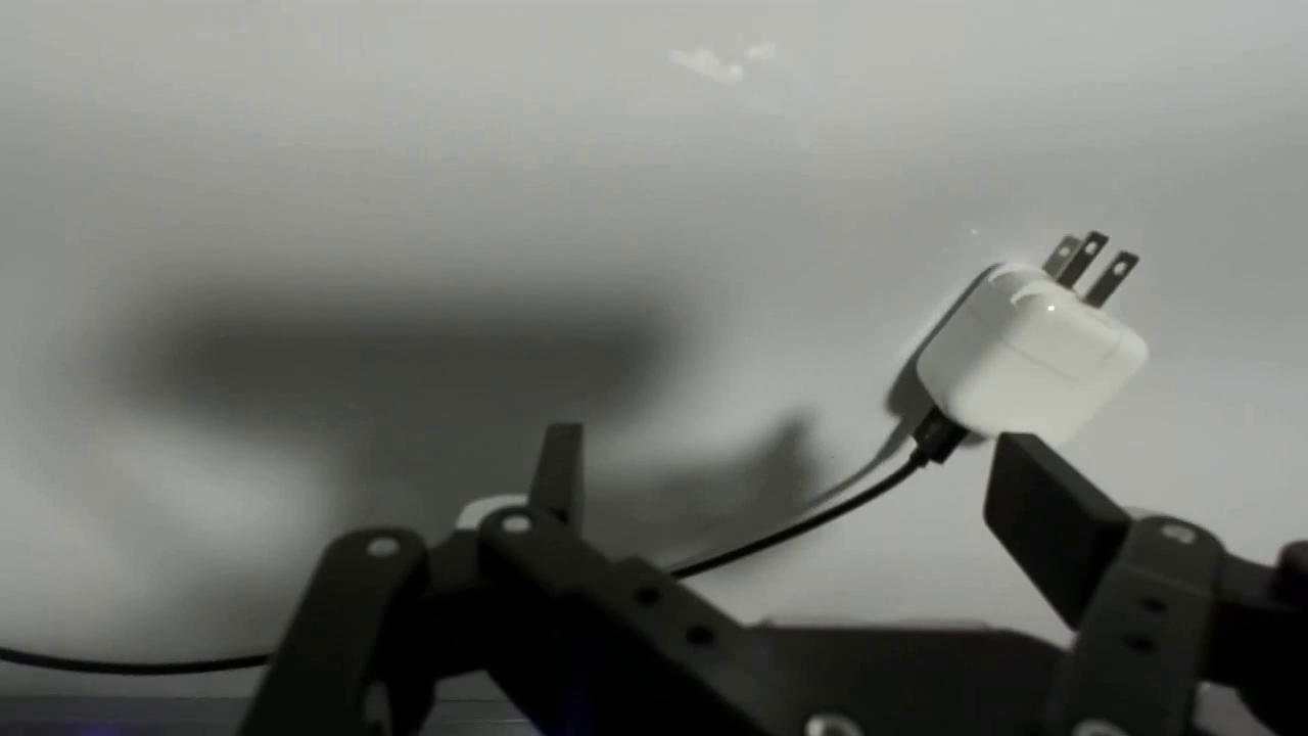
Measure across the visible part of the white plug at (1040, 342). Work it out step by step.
Real size ~ 7.4 cm
Edge pixels: (959, 424), (1130, 253)
Apparent size = sqrt((1130 - 959)**2 + (424 - 253)**2) = 242 px
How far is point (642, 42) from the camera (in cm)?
17.5
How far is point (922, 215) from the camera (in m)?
0.21
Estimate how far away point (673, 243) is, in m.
0.21
